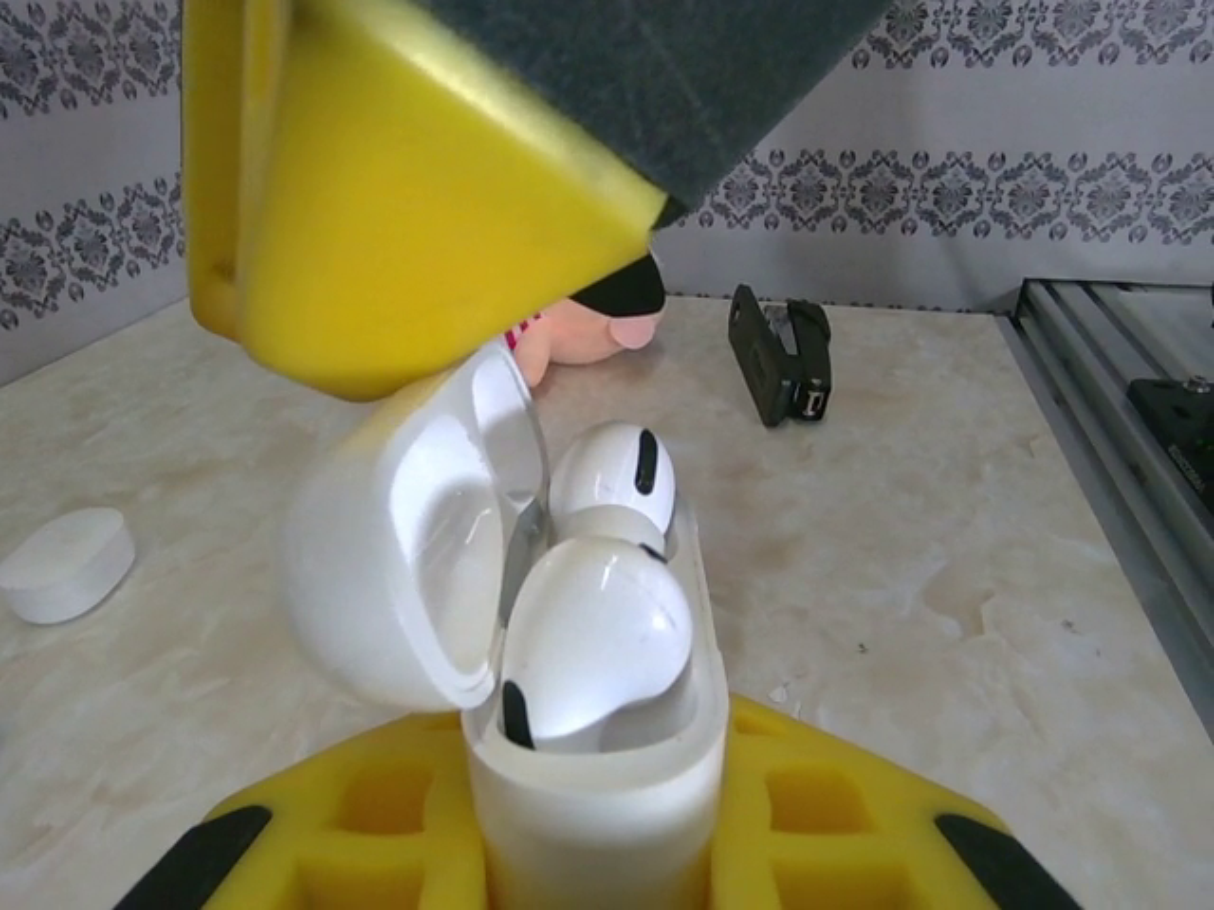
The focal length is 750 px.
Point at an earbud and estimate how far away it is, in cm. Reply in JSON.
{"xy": [596, 645], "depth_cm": 6.2}
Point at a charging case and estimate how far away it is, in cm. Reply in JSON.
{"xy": [414, 535], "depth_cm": 6.3}
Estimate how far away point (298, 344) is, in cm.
6.6
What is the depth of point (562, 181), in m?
0.057
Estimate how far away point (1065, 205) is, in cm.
60.8
